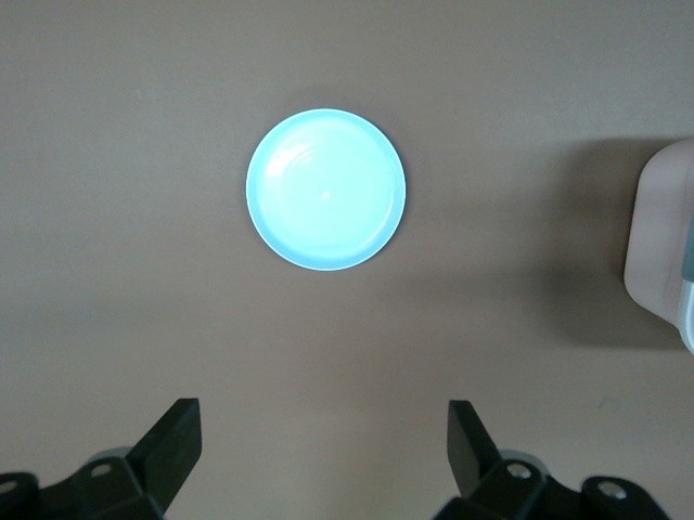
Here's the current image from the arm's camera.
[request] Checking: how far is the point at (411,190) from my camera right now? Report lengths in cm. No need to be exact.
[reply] 50 cm
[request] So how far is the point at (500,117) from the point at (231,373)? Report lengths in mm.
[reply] 462 mm
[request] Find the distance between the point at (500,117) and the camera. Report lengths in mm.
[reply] 479 mm
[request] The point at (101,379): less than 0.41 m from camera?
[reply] no
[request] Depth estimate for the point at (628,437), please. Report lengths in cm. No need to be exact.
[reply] 56 cm
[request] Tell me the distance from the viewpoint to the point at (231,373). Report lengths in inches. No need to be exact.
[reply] 22 in
